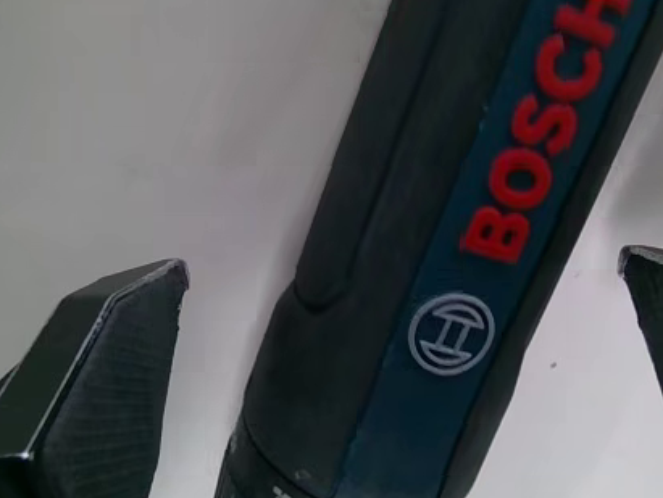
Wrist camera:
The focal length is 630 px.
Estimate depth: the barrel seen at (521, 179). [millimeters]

That's 76 millimeters.

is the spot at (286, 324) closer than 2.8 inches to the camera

no

